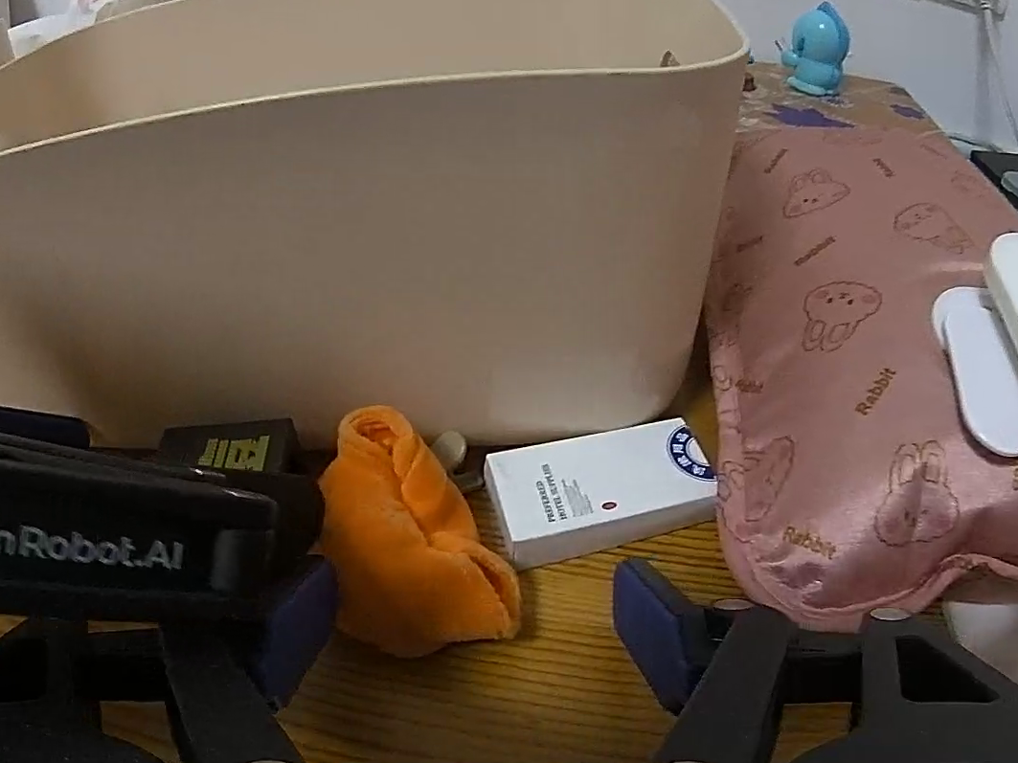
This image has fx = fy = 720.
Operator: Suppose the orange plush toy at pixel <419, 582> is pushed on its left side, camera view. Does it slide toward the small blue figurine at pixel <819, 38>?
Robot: Yes
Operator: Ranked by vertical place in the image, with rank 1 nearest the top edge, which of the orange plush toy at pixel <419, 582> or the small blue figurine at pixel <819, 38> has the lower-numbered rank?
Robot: The small blue figurine
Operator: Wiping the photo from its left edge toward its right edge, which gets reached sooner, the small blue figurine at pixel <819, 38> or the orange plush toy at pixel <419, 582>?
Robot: The orange plush toy
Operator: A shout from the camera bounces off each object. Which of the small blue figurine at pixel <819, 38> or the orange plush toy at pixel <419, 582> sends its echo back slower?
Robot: The small blue figurine
